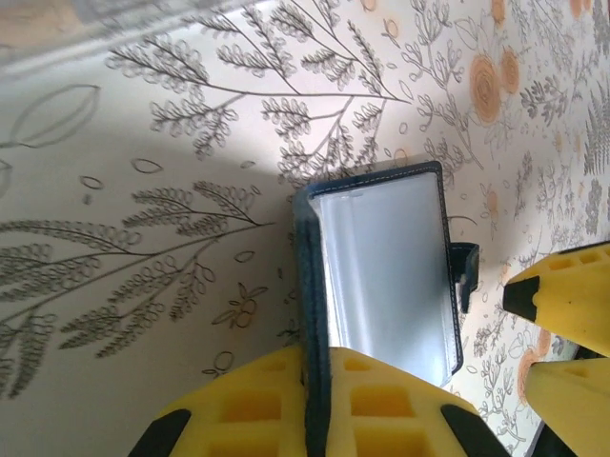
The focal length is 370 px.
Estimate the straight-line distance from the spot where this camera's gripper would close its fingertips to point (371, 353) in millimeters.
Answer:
49

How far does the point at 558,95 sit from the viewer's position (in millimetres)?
304

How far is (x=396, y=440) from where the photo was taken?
58mm

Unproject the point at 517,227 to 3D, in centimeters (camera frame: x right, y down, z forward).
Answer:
(14.1, -0.1, 25.0)

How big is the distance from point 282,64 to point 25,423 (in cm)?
11.5

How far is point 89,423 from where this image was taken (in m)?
0.085

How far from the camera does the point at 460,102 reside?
19.6 centimetres

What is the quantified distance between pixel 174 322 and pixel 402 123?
12.3cm

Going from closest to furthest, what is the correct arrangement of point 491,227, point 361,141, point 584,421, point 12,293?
1. point 12,293
2. point 584,421
3. point 361,141
4. point 491,227

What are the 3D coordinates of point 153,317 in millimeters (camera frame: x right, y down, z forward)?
(-39, 22, 94)

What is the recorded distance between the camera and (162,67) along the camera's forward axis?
0.094 meters

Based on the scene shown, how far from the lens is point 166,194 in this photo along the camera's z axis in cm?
9.5

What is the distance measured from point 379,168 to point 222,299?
0.084 meters

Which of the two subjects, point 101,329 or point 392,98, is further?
point 392,98

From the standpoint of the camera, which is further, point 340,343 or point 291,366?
point 340,343

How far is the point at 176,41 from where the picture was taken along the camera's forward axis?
97mm

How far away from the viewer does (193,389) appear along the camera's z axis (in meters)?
0.101

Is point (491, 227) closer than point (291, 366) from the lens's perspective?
No

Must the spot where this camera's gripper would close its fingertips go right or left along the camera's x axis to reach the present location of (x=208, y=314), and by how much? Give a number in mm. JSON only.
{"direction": "left", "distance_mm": 30}

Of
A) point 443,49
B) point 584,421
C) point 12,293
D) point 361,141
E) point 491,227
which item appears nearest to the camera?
point 12,293

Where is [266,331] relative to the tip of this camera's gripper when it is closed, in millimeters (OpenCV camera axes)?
(-15, -2, 23)

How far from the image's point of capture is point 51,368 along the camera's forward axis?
80 millimetres

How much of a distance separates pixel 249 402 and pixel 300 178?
7.4 centimetres

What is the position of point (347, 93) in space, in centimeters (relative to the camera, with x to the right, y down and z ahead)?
(1.5, -5.1, 13.9)

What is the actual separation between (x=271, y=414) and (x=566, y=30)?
0.392 meters

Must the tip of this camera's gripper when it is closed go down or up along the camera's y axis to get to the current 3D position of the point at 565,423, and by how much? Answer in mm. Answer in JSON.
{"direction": "down", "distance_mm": 26}

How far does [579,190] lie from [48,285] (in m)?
0.419
